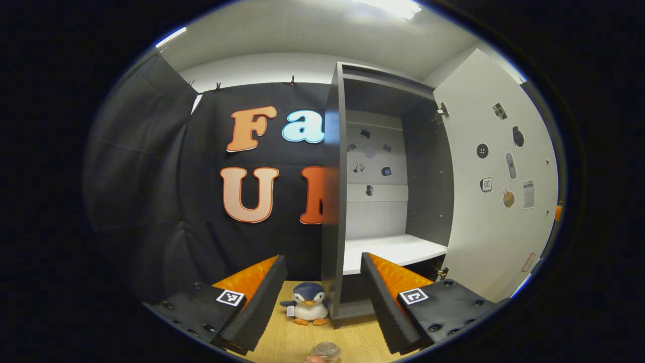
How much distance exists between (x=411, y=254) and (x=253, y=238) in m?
0.71

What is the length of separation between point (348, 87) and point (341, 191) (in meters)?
0.39

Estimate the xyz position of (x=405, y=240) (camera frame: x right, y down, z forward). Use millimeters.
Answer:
(316, 242, 501)

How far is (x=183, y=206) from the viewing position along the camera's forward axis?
682 mm

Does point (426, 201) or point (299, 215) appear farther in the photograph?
point (299, 215)

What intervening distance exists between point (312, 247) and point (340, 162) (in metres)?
0.59

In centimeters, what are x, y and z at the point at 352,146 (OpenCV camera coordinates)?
(13.5, -17.0, 64.1)

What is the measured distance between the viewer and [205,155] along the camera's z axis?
0.75 m

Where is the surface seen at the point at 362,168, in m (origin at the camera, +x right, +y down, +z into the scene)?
(0.167, -0.066, 0.630)

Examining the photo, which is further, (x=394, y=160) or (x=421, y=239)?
(x=394, y=160)

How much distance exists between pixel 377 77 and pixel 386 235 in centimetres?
67.4

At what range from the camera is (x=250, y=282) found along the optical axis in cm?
8.8

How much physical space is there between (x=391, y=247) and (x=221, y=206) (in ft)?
2.69

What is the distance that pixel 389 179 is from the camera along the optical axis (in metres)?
0.63

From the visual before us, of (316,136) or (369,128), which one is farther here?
(316,136)

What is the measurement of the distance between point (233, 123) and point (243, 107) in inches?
5.62

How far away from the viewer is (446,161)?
39.4cm

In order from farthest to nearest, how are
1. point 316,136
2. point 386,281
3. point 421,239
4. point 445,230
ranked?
1. point 316,136
2. point 421,239
3. point 445,230
4. point 386,281

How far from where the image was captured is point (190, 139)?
2.410 feet

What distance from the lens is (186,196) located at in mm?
699

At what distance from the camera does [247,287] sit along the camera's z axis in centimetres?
8.1

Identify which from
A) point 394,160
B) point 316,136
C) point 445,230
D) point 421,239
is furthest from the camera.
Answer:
point 316,136

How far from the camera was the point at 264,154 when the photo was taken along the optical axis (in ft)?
2.59
